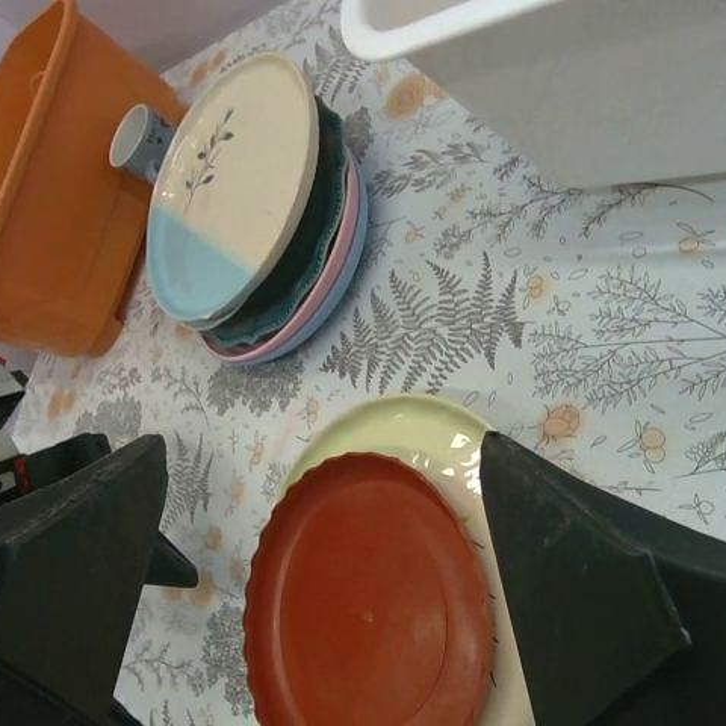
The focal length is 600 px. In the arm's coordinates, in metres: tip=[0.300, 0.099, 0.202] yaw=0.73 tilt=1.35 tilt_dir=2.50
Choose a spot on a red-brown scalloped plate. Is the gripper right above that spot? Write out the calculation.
Red-brown scalloped plate: at (369, 626)
Where the gripper would land: (597, 529)
Gap right in the picture ≈ -0.117 m
Gap up in the picture ≈ -0.043 m
Picture right, in the arm's axes = (cos(yaw), sin(yaw)) = (cos(0.73), sin(0.73)) = (0.745, 0.667)
Picture up, in the arm's axes = (-sin(yaw), cos(yaw)) = (-0.667, 0.745)
Move = gap right · picture right + gap up · picture up = -0.117 · (0.745, 0.667) + (-0.043) · (-0.667, 0.745) = (-0.058, -0.110) m
Target = tip + move = (0.300, 0.099) + (-0.058, -0.110) = (0.242, -0.011) m
Length of the move = √((-0.058)² + (-0.110)²) = 0.124 m
Lined up (within 0.02 m)? 0.124 ≥ 0.02, so no
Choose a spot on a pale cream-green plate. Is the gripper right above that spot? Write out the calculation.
Pale cream-green plate: at (434, 434)
Where the gripper would land: (597, 529)
Gap right in the picture ≈ -0.067 m
Gap up in the picture ≈ 0.054 m
Picture right, in the arm's axes = (cos(yaw), sin(yaw)) = (cos(0.73), sin(0.73)) = (0.745, 0.667)
Picture up, in the arm's axes = (-sin(yaw), cos(yaw)) = (-0.667, 0.745)
Move = gap right · picture right + gap up · picture up = -0.067 · (0.745, 0.667) + 0.054 · (-0.667, 0.745) = (-0.086, -0.004) m
Target = tip + move = (0.300, 0.099) + (-0.086, -0.004) = (0.214, 0.095) m
Length of the move = √((-0.086)² + (-0.004)²) = 0.086 m
Lined up (within 0.02 m)? 0.086 ≥ 0.02, so no
